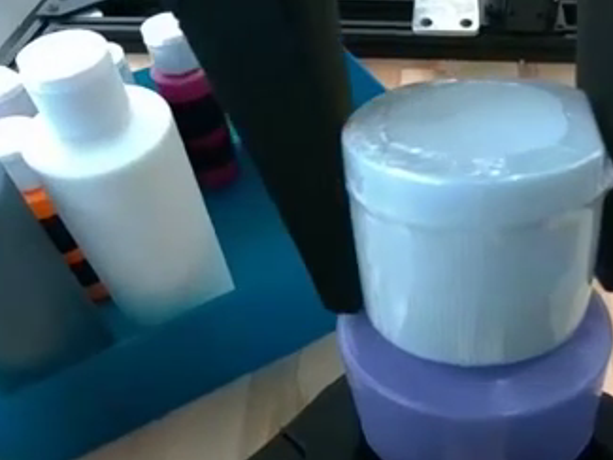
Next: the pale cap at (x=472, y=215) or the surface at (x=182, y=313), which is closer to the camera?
the pale cap at (x=472, y=215)
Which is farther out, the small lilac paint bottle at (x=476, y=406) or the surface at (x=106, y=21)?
the surface at (x=106, y=21)
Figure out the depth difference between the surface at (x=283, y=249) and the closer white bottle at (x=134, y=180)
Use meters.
0.145 meters
